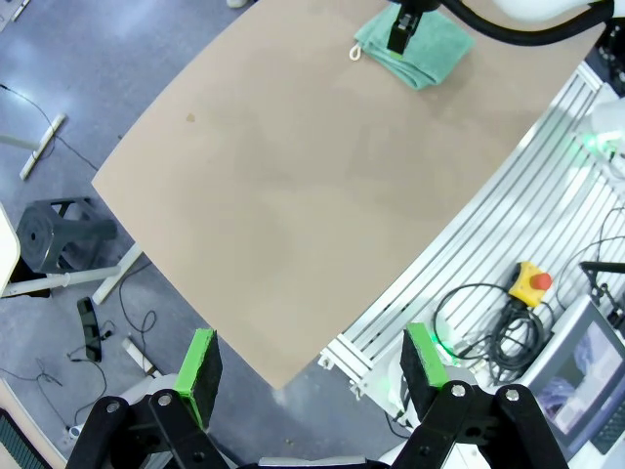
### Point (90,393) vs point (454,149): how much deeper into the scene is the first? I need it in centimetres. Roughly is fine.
106 cm

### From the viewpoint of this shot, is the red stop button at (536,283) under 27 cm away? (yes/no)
no

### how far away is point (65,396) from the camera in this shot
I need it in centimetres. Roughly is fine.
169 cm

